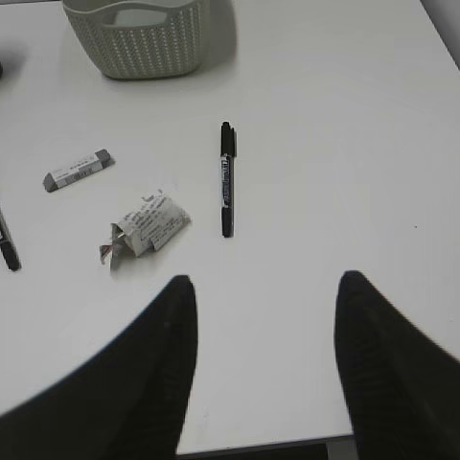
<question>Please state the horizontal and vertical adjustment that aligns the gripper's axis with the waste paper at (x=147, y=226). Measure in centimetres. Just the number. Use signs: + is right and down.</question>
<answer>-9.2, 9.2</answer>
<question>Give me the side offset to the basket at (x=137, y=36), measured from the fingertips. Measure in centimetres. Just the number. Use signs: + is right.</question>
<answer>-12.6</answer>
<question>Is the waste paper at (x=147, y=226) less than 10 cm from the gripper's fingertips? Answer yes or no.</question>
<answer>no</answer>
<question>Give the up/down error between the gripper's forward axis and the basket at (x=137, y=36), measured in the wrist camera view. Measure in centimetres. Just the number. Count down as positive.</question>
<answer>-3.7</answer>
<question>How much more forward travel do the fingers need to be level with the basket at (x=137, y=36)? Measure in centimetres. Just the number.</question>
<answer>41.9</answer>
